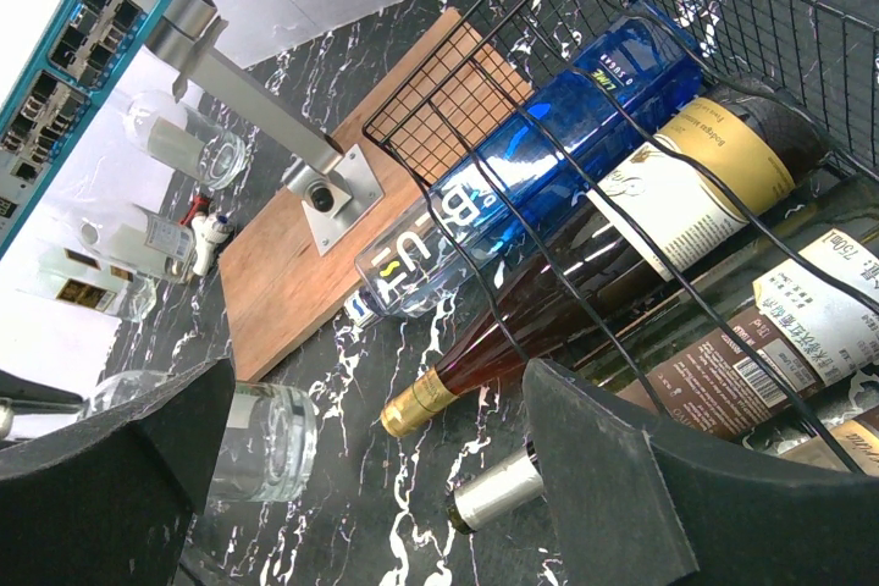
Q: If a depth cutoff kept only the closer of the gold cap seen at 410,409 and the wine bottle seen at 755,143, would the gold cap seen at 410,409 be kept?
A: No
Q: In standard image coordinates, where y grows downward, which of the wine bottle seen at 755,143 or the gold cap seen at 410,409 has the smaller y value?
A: The wine bottle
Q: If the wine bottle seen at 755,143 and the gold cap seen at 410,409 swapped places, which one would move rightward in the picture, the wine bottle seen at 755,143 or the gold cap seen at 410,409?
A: The gold cap
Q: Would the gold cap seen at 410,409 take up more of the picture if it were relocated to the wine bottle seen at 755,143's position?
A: Yes
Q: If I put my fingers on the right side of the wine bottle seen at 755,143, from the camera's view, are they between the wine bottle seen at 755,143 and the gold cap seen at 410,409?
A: No
